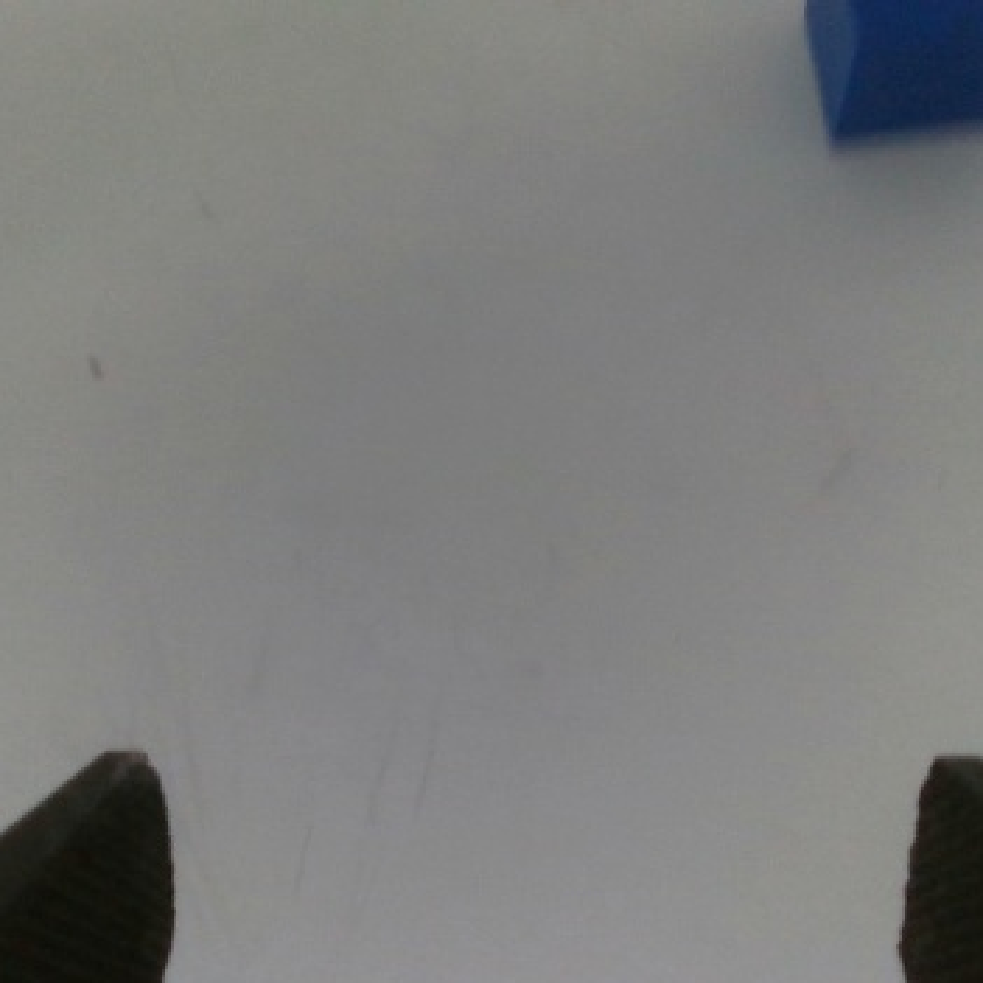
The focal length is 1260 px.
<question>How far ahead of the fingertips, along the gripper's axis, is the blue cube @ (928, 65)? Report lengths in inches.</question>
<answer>10.2</answer>
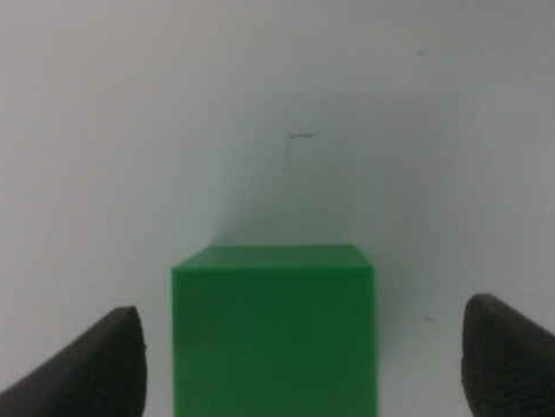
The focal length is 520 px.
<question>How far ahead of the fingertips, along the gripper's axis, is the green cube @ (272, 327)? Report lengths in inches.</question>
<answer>0.7</answer>
